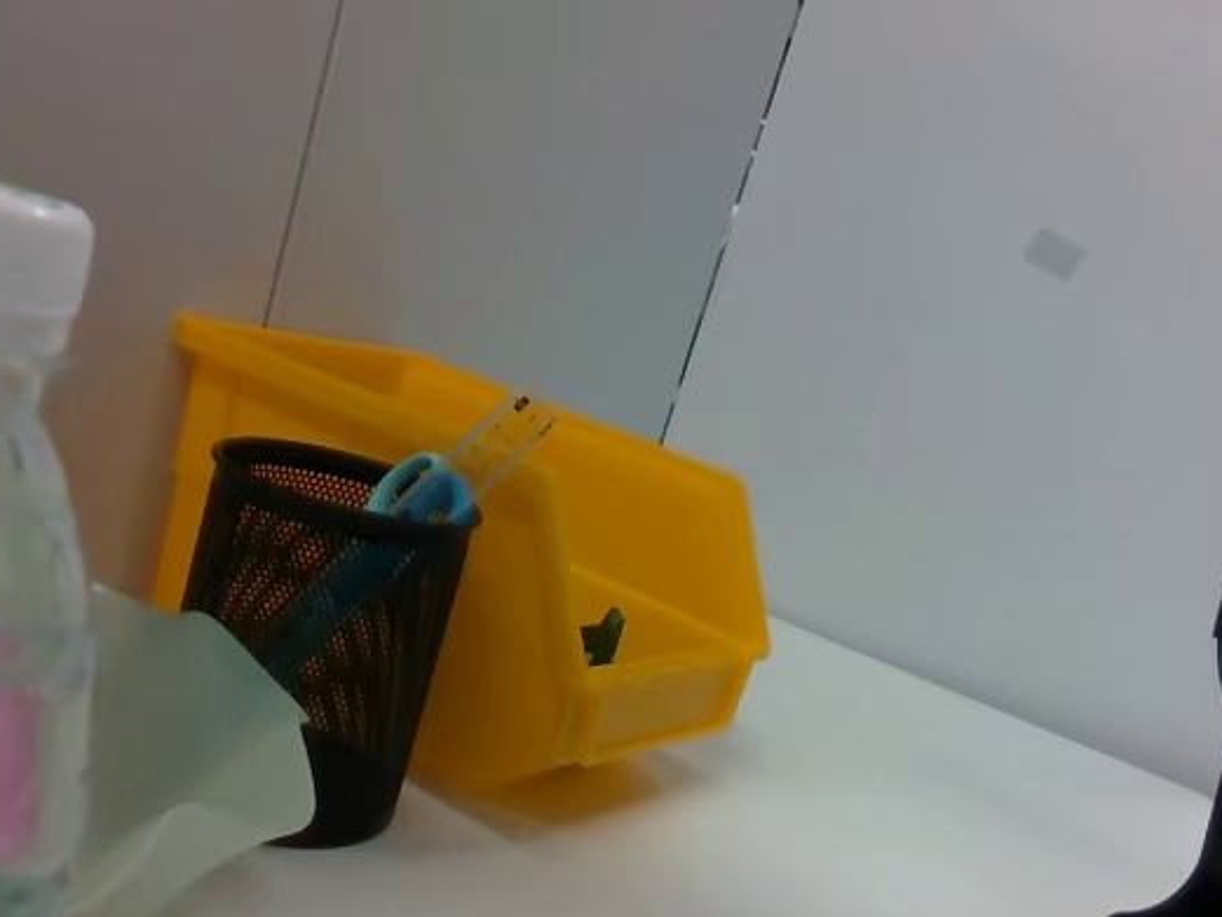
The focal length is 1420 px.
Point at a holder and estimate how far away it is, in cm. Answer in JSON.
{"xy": [331, 636], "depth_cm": 41.4}
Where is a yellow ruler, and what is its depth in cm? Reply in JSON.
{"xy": [503, 435], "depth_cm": 43.7}
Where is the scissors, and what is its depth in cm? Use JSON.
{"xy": [418, 493], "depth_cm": 43.5}
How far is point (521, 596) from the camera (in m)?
0.47
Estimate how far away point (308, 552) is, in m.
0.40
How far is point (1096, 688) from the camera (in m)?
0.85
